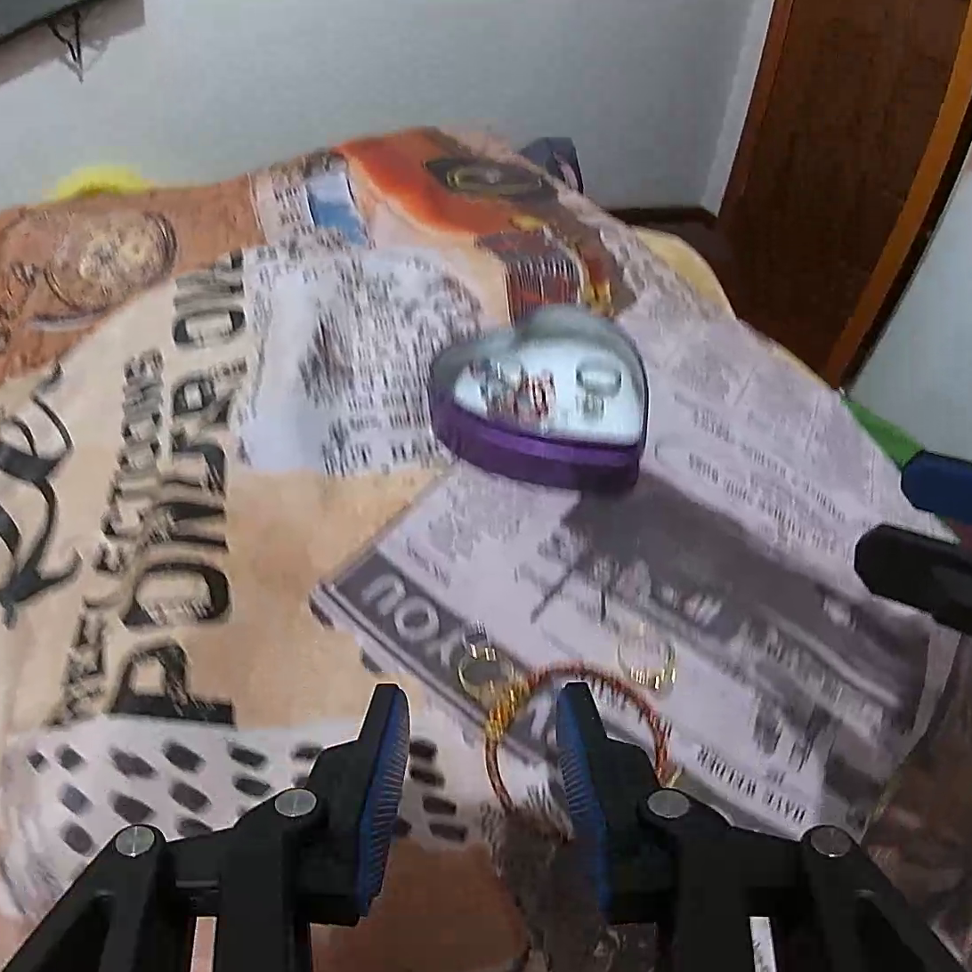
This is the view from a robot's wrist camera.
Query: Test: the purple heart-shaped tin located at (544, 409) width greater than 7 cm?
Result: yes
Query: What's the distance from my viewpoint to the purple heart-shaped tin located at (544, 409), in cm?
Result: The depth is 22.9 cm.
